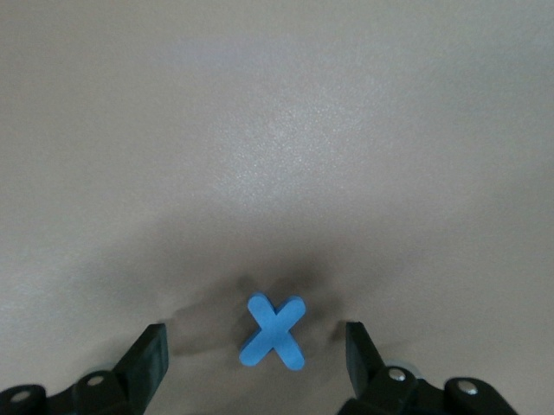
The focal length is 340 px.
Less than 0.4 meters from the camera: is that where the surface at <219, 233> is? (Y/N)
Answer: Y
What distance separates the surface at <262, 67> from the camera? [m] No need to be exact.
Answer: 0.15
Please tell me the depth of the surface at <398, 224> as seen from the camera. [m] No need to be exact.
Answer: 0.15
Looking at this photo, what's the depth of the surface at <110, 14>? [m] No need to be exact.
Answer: 0.15
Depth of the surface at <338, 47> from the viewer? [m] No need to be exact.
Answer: 0.15
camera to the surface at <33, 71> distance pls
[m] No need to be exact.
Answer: 0.15
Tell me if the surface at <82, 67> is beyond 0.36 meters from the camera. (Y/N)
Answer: N
